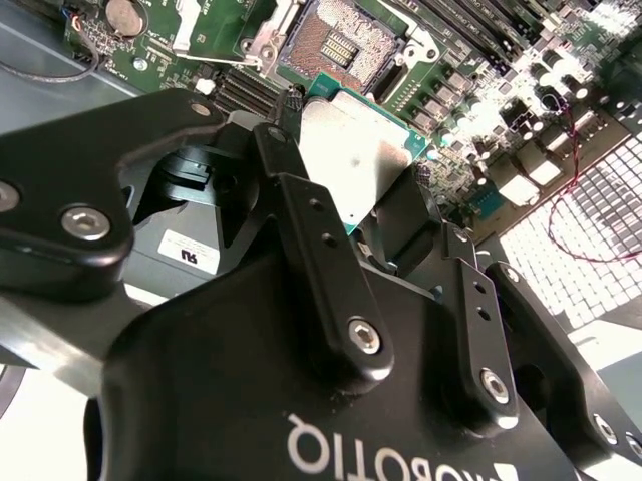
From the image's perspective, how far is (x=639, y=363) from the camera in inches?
19.75

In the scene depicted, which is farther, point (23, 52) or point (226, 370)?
point (23, 52)

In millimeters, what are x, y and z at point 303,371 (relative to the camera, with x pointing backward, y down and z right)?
(-68, 23, -3)

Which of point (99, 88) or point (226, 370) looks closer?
point (226, 370)

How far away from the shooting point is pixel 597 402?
98mm

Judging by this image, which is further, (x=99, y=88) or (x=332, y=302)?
(x=99, y=88)

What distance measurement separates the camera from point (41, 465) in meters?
0.265

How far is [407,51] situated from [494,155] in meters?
0.102

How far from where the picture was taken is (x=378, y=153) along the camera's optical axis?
0.518 feet

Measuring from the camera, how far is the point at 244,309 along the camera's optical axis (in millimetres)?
72

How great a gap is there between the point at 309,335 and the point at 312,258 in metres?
0.015

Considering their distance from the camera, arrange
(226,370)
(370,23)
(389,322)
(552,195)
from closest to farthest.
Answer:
(226,370) → (389,322) → (370,23) → (552,195)

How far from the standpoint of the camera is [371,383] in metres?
0.067

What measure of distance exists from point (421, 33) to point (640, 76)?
0.425 ft

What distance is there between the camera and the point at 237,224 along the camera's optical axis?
121mm

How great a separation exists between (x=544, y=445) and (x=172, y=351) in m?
0.079

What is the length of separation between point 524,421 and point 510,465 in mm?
15

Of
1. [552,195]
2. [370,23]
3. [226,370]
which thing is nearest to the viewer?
[226,370]

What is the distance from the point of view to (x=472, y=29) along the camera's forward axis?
223 millimetres

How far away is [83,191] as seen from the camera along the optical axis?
0.224 ft

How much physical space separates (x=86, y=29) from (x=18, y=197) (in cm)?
22.6

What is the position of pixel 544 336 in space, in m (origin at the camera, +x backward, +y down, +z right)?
(-0.112, 0.028, 0.064)

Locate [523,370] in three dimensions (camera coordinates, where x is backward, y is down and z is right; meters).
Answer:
(-0.113, 0.038, 0.058)
